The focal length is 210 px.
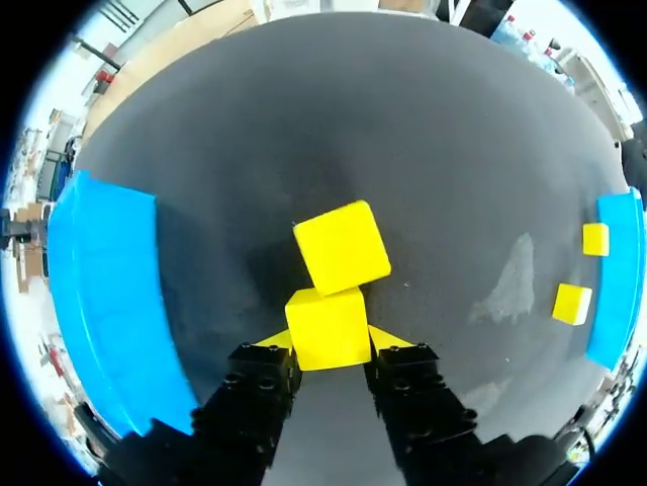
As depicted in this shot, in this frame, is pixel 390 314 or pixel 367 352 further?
pixel 390 314

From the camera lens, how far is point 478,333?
0.346 ft

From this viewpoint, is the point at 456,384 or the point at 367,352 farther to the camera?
the point at 456,384

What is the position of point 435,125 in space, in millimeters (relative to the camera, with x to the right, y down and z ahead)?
(62, -74, 103)

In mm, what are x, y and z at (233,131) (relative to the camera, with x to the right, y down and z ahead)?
(-63, -73, 109)

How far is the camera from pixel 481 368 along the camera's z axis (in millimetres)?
106

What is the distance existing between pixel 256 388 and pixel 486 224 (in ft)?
0.469

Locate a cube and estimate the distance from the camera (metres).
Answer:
(326, 330), 0.080 metres

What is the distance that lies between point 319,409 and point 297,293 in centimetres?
8.7

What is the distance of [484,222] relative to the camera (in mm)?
104

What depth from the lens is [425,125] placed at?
0.340 feet

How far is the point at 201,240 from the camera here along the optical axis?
111mm

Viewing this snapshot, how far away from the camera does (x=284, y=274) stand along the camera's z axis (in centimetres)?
11.0

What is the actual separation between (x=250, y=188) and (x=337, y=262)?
69mm

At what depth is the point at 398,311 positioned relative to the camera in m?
0.107

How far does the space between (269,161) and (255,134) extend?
2.3 cm

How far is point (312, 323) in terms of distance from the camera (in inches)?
3.17
